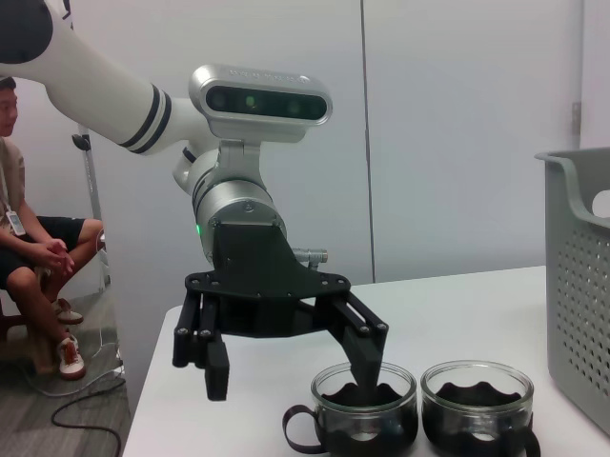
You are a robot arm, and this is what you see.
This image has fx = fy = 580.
what is distance of pixel (569, 181) to the camera
about 0.408 meters
Please report the distance between the lens and pixel (133, 387).
about 0.938 meters
Pixel (291, 212) is less than 0.61 meters from camera, true? Return a boolean.
false
Along the viewing direction, how far away is pixel (99, 292)?
about 3.259 meters
What depth does the camera see pixel (439, 208) at?
about 0.861 meters
Next, the distance between pixel (383, 111) and pixel (396, 134).
about 0.038 meters
